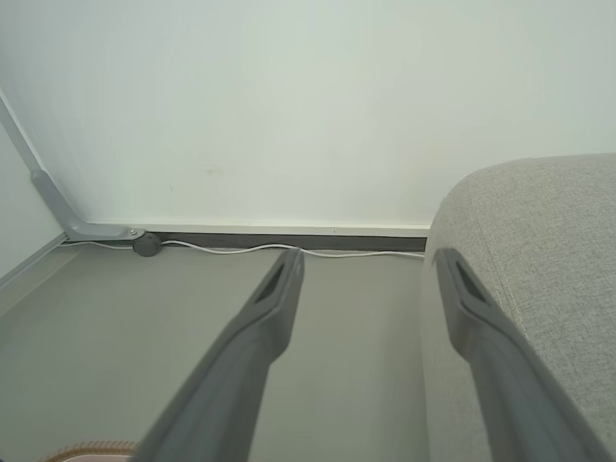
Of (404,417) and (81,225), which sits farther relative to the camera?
(81,225)

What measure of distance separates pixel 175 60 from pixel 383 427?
68.8 centimetres

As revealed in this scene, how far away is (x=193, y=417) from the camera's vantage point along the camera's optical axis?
64 millimetres

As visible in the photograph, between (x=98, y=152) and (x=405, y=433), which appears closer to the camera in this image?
(x=405, y=433)

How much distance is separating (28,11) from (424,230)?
33.26 inches

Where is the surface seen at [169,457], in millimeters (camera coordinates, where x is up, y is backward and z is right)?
(-38, -59, -23)

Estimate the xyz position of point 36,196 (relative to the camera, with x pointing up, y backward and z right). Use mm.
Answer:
(78, -826, -607)

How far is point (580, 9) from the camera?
42.0 centimetres

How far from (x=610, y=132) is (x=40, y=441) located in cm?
102.9

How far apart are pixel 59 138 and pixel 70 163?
6.0 cm

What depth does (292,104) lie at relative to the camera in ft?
2.034

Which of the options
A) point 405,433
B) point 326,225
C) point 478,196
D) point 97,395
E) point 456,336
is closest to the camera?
point 456,336

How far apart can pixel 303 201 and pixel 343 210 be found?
0.090m

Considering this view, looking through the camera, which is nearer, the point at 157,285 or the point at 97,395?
the point at 97,395

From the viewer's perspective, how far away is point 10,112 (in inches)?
30.16

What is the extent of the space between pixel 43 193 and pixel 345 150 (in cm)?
69.6

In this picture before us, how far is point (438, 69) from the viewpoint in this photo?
521 mm

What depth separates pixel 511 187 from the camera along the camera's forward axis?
289 millimetres

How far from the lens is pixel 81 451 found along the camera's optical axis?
35.4 centimetres

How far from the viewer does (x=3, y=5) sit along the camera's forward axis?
2.095 feet

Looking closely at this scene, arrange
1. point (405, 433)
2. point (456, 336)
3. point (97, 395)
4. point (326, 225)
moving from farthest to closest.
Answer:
point (326, 225) → point (97, 395) → point (405, 433) → point (456, 336)

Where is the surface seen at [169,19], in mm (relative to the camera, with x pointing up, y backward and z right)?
(355, -588, -231)

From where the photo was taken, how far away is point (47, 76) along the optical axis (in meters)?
0.704
